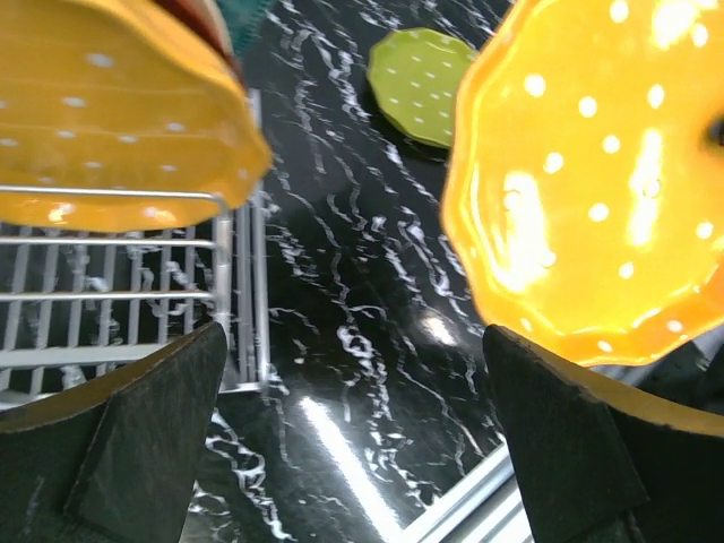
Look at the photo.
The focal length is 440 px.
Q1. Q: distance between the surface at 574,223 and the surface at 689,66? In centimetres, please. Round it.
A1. 8

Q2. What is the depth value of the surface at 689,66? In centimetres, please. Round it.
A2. 20

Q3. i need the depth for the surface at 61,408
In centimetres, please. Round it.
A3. 7

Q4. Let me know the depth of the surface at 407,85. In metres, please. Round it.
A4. 0.60

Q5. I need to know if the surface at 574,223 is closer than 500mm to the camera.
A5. yes

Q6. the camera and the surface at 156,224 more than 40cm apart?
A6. no

